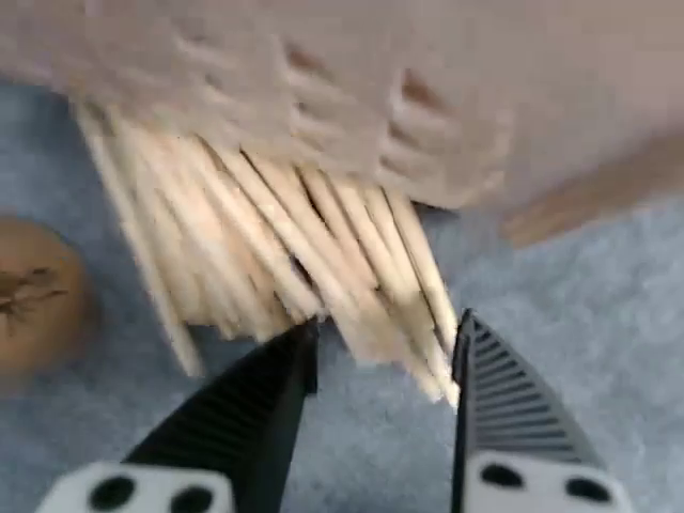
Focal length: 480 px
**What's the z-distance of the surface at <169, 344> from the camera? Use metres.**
0.162 m

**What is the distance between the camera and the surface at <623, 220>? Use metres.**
0.129 m

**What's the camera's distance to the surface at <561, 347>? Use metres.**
0.137 m

